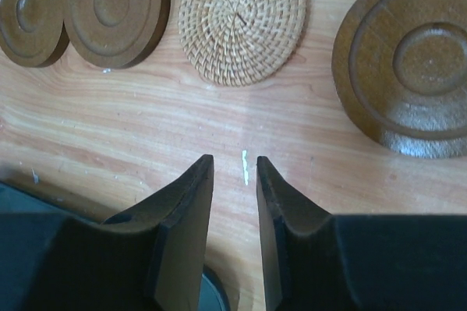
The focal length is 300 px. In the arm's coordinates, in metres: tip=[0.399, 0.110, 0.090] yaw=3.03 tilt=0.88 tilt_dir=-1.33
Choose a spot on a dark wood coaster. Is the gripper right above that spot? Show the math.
Dark wood coaster: at (33, 37)
Where the gripper would land: (277, 145)
Gap right in the picture ≈ -0.247 m
Gap up in the picture ≈ 0.096 m
Picture right, in the arm's axes = (cos(yaw), sin(yaw)) = (cos(3.03), sin(3.03)) = (-0.994, 0.111)
Picture up, in the arm's axes = (-sin(yaw), cos(yaw)) = (-0.111, -0.994)
Move = gap right · picture right + gap up · picture up = -0.247 · (-0.994, 0.111) + 0.096 · (-0.111, -0.994) = (0.235, -0.123) m
Goal = tip + move = (0.399, 0.110) + (0.235, -0.123) = (0.634, -0.013) m
Length of the move = √(0.235² + (-0.123)²) = 0.265 m
Lined up (within 0.02 m)? 0.265 ≥ 0.02, so no
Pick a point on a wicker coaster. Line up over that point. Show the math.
Wicker coaster: at (243, 8)
Where the gripper would land: (277, 145)
Gap right in the picture ≈ -0.022 m
Gap up in the picture ≈ 0.096 m
Picture right, in the arm's axes = (cos(yaw), sin(yaw)) = (cos(3.03), sin(3.03)) = (-0.994, 0.111)
Picture up, in the arm's axes = (-sin(yaw), cos(yaw)) = (-0.111, -0.994)
Move = gap right · picture right + gap up · picture up = -0.022 · (-0.994, 0.111) + 0.096 · (-0.111, -0.994) = (0.011, -0.098) m
Goal = tip + move = (0.399, 0.110) + (0.011, -0.098) = (0.410, 0.012) m
Length of the move = √(0.011² + (-0.098)²) = 0.099 m
Lined up before moving (within 0.02 m)? 0.099 ≥ 0.02, so no
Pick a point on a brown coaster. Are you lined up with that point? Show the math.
Brown coaster: at (416, 53)
Where the gripper would land: (277, 145)
Gap right in the picture ≈ 0.085 m
Gap up in the picture ≈ 0.059 m
Picture right, in the arm's axes = (cos(yaw), sin(yaw)) = (cos(3.03), sin(3.03)) = (-0.994, 0.111)
Picture up, in the arm's axes = (-sin(yaw), cos(yaw)) = (-0.111, -0.994)
Move = gap right · picture right + gap up · picture up = 0.085 · (-0.994, 0.111) + 0.059 · (-0.111, -0.994) = (-0.091, -0.049) m
Goal = tip + move = (0.399, 0.110) + (-0.091, -0.049) = (0.308, 0.061) m
Length of the move = √((-0.091)² + (-0.049)²) = 0.103 m
Lined up (within 0.02 m)? 0.103 ≥ 0.02, so no
